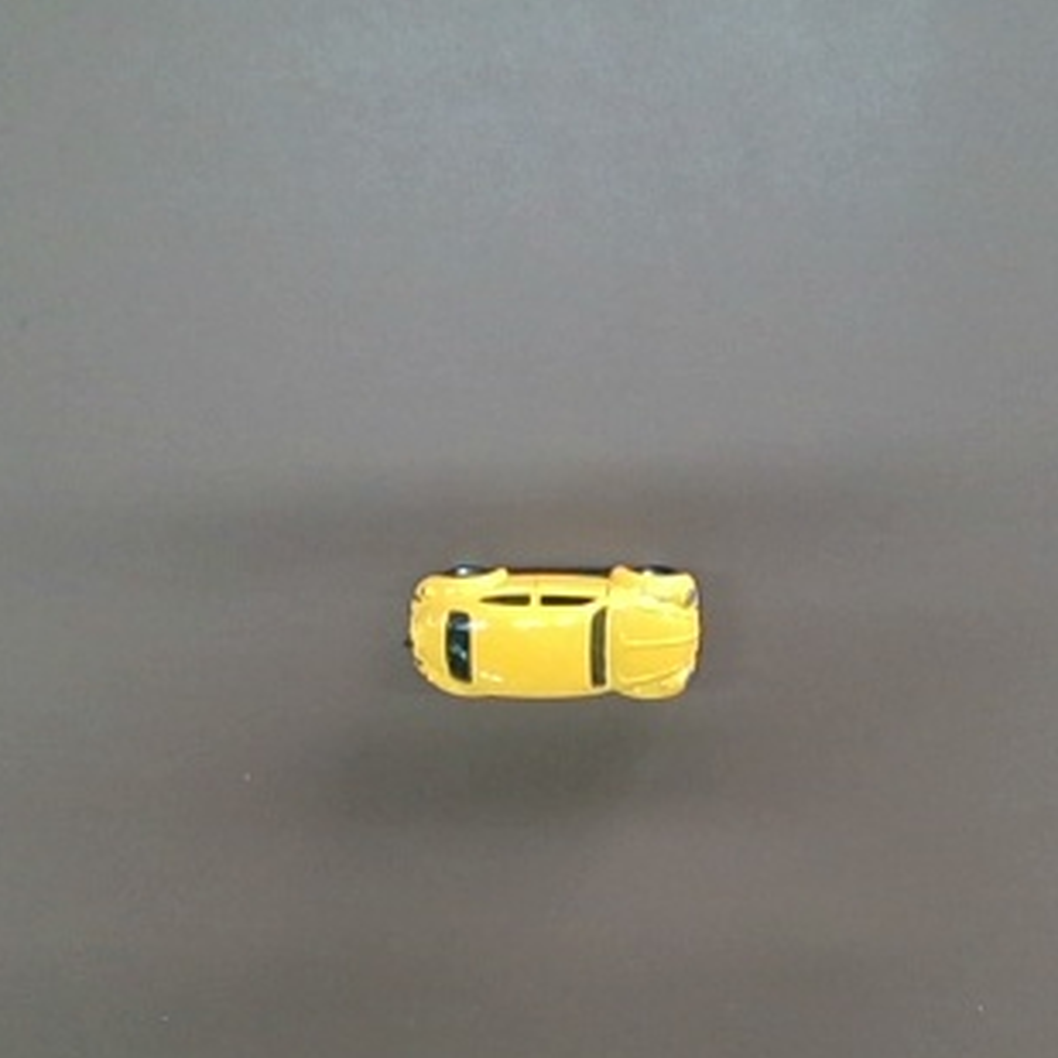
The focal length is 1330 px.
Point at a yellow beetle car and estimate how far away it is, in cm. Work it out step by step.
Location: (511, 635)
Edges: (409, 631), (700, 631)
Span in the image = 700 - 409 = 291 px
Real span ≈ 10.5 cm
Distance from the camera = focal length · real span / span in the image = 1330 · 10.5 / 291 = 48.0 cm
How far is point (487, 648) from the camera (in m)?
0.467
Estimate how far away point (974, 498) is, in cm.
48.5
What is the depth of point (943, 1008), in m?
0.543
